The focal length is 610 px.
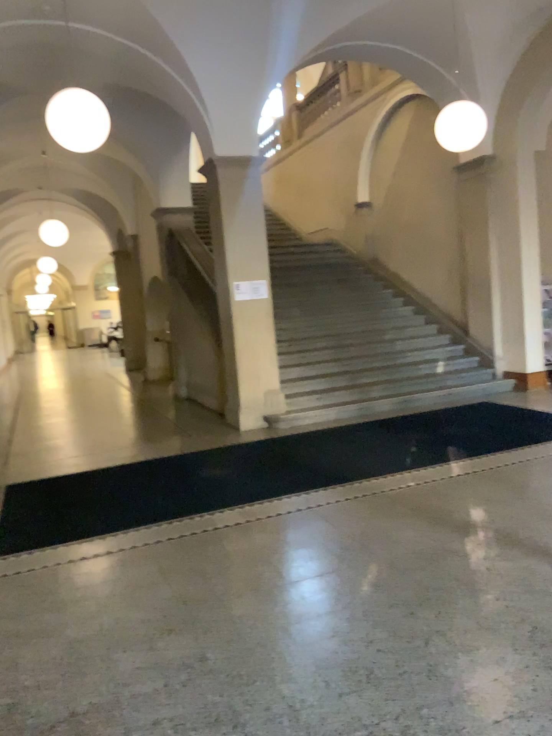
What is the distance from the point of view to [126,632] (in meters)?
3.00

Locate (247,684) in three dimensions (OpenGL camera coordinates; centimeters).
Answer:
(-11, -134, -254)

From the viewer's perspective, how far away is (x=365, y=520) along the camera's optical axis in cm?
423

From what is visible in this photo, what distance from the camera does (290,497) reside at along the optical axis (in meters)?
4.84

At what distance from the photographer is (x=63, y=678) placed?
266cm

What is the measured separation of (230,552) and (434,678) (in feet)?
5.53

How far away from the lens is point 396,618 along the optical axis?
115 inches

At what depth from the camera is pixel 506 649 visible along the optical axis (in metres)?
2.61

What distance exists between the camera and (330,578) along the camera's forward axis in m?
3.40

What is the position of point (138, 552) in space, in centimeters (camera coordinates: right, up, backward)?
(-89, -125, -399)

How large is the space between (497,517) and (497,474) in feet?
2.95

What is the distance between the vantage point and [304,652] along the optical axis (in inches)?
107

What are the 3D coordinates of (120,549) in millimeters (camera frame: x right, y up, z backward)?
(-1017, -1250, -4059)

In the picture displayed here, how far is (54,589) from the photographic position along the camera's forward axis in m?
3.55
